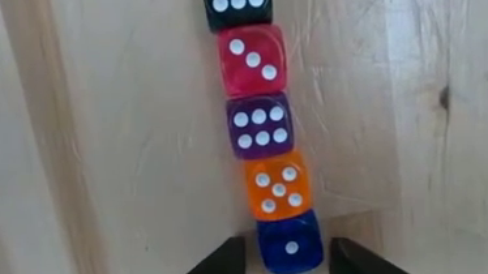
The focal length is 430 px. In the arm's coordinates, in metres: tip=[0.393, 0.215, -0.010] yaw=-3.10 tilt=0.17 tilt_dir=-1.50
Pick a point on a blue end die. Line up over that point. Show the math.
Blue end die: at (289, 244)
Going straight down, the gripper lands at: (293, 255)
Error right in the picture ~ -0.002 m
Error up in the picture ~ 0.007 m
Picture right, in the arm's axes = (cos(yaw), sin(yaw)) = (cos(-3.10), sin(-3.10)) = (-0.999, -0.042)
Picture up, in the arm's axes = (-sin(yaw), cos(yaw)) = (0.042, -0.999)
Move = error right * picture right + error up * picture up = -0.002 * (-0.999, -0.042) + 0.007 * (0.042, -0.999) = (0.002, -0.007) m
New position = tip + move = (0.393, 0.215) + (0.002, -0.007) = (0.395, 0.208) m
Length of the move = sqrt(0.002**2 + (-0.007)**2) = 0.007 m
Already lined up (within 0.02 m)? 0.007 < 0.02, so yes
